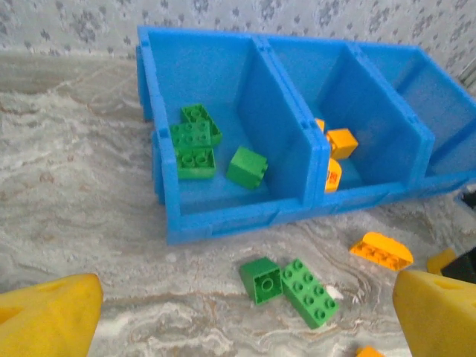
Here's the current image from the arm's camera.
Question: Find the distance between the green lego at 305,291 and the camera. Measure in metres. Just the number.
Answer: 0.295

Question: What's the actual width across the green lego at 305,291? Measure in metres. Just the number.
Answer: 0.035

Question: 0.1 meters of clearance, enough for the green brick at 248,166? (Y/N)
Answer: Y.

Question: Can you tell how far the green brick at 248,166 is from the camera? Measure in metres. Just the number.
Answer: 0.352

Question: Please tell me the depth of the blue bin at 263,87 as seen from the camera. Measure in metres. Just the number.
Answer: 0.365

